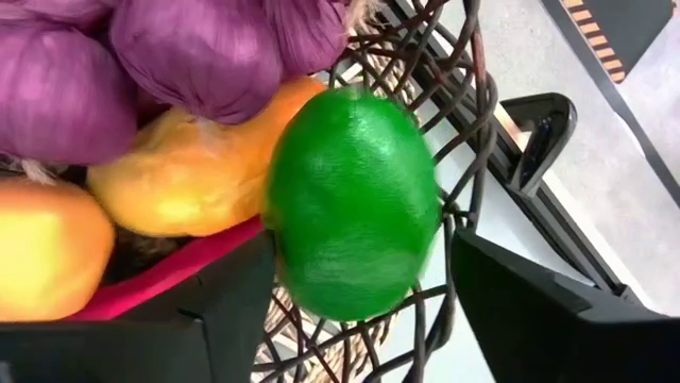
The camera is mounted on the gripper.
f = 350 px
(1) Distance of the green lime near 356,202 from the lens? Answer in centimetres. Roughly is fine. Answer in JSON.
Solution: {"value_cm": 10}
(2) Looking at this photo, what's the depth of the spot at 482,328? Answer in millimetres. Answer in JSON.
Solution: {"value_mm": 87}
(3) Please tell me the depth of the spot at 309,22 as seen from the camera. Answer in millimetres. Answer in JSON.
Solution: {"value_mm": 119}
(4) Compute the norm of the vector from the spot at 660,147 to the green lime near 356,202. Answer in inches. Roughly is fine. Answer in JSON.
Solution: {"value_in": 77}
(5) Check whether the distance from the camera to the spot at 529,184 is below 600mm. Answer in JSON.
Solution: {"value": true}
